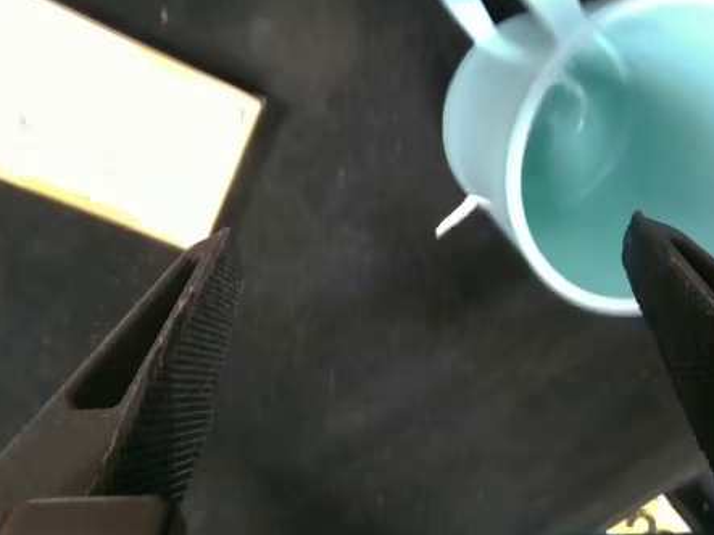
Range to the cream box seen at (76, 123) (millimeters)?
From where the picture was taken, the cream box seen at (76, 123) is about 177 millimeters away.
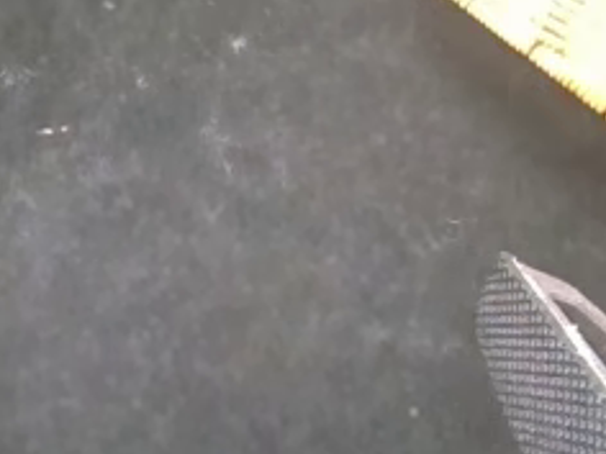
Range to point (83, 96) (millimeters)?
From where the picture was taken, point (83, 96) is about 298 millimeters away.
